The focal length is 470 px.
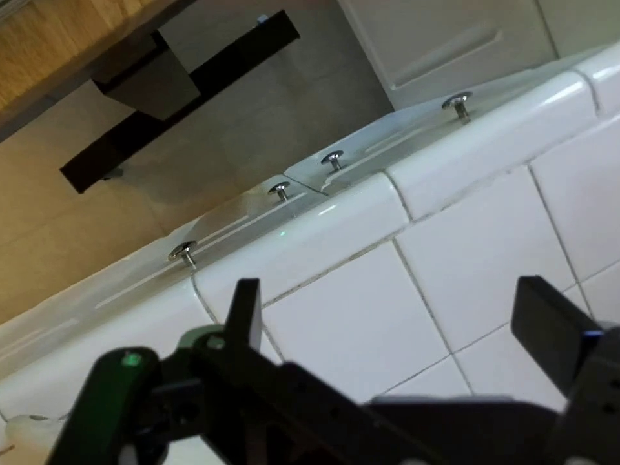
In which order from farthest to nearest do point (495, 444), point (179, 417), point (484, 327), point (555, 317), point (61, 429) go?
point (484, 327)
point (61, 429)
point (555, 317)
point (179, 417)
point (495, 444)

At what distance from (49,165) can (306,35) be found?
2.403 feet

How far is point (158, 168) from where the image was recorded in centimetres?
123.0

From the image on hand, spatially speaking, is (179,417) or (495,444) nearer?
(495,444)

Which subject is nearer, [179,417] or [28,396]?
[179,417]

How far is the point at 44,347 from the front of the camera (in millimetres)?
357

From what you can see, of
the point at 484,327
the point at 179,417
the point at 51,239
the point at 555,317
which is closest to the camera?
the point at 179,417

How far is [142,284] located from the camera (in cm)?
41.1

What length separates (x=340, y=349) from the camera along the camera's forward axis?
34.4cm

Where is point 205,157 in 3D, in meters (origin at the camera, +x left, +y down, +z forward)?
(0.276, -0.198, 1.241)

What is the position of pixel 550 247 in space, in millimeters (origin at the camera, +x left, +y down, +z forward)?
(-177, 11, 354)

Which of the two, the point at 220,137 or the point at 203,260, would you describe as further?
the point at 220,137

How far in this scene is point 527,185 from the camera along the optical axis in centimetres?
34.5

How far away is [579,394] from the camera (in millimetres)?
90

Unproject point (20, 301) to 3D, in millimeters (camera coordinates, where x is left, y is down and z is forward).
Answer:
(764, 182, 1236)

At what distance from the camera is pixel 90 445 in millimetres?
82

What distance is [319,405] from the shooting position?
87 millimetres

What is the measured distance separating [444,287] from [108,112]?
1.090 meters

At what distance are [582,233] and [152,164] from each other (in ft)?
3.540

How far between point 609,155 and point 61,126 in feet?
3.937

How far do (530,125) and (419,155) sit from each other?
0.081 metres

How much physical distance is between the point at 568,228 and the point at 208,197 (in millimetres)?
1021

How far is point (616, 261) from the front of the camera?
364 mm
